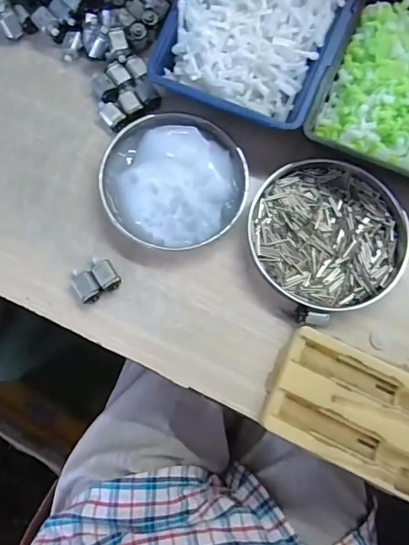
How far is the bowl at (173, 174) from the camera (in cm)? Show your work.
Edges: (98, 181), (248, 181)
Actual span ≈ 13.7 cm
Span in the image = 248 − 98 = 150 px
Focal length ≈ 430 px
Distance from the camera = focal length × actual span ÷ span in the image = 430 × 13.7 ÷ 150 = 39.3 cm
